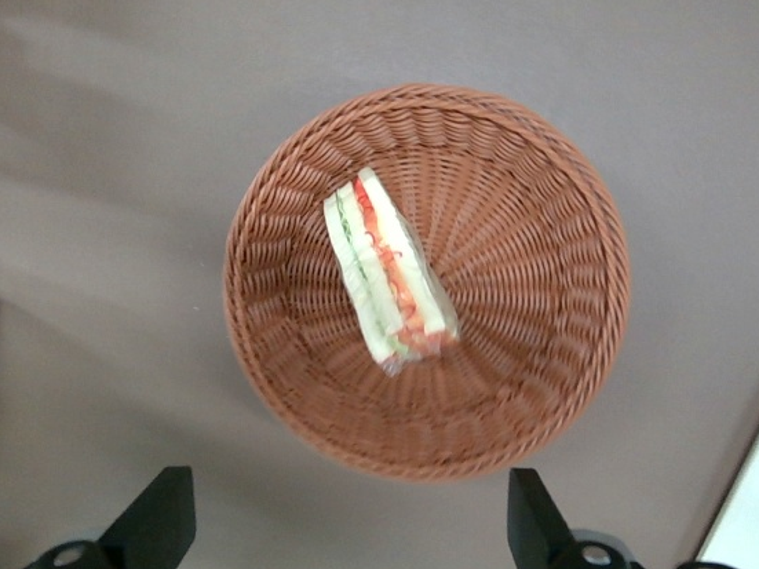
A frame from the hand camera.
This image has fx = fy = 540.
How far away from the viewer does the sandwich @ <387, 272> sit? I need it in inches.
Depth: 13.4 inches.
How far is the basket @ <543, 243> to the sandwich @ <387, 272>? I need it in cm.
Around 14.4 centimetres.
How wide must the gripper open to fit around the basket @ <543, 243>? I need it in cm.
Roughly 28.9 centimetres.
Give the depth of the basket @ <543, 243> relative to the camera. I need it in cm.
Estimated at 41.6 centimetres.
